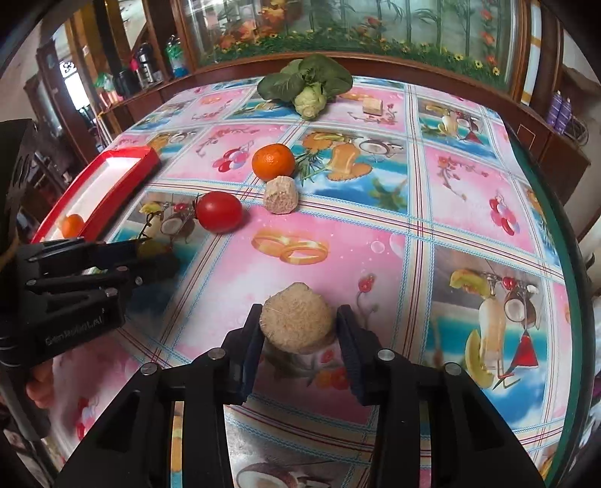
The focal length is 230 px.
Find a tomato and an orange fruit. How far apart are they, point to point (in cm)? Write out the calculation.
Tomato: at (220, 212), depth ≈ 14.9 cm
Orange fruit: at (274, 160), depth ≈ 17.2 cm
Gap in the image plane ≈ 5.7 cm
Depth gap = 17.2 − 14.9 = 2.3 cm
Distance = √(gap in the image plane² + depth gap²) = √(5.7² + 2.3²) = 6.1 cm
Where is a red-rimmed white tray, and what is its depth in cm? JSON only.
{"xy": [120, 165], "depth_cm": 27.5}
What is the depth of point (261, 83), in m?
0.278
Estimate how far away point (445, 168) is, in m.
0.195
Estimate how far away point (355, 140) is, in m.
0.229
